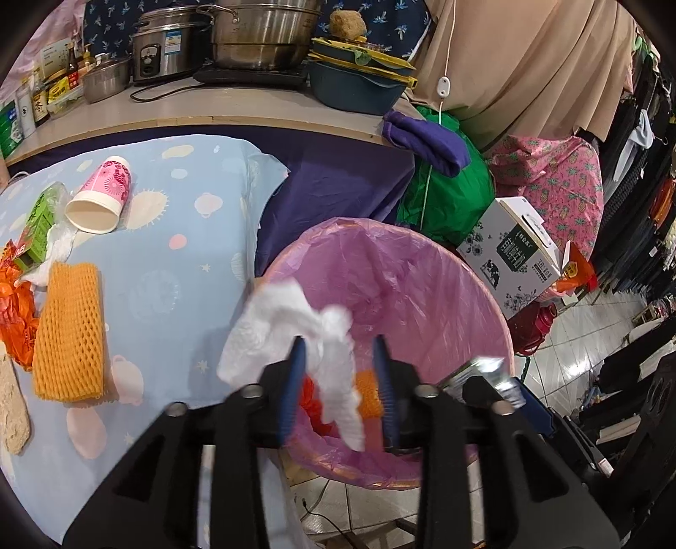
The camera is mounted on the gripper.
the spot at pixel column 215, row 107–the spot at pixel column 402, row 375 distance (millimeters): 510
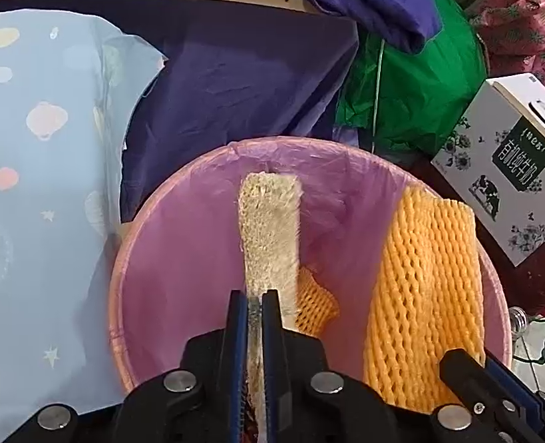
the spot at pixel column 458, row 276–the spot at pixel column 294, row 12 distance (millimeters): 483
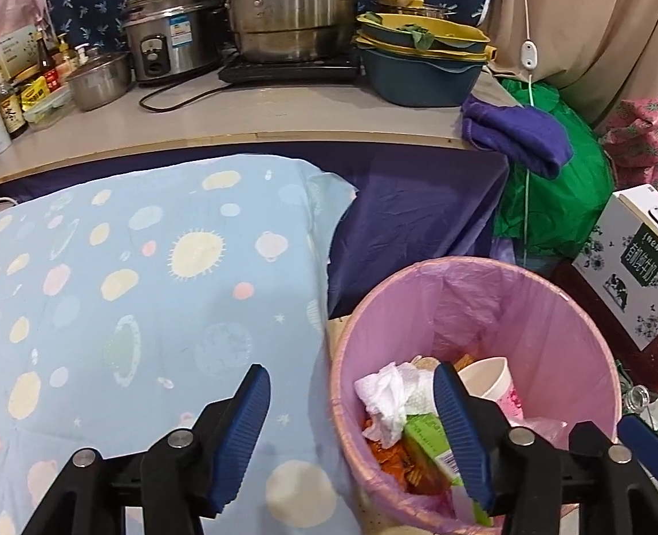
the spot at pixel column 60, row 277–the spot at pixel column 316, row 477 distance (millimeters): 365
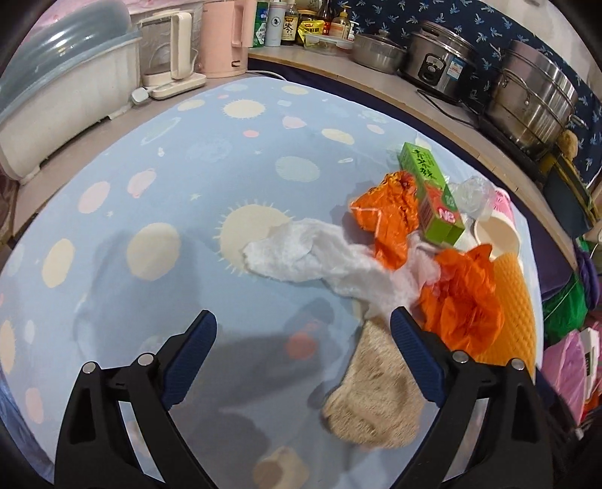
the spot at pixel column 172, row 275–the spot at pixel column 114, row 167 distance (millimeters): 176
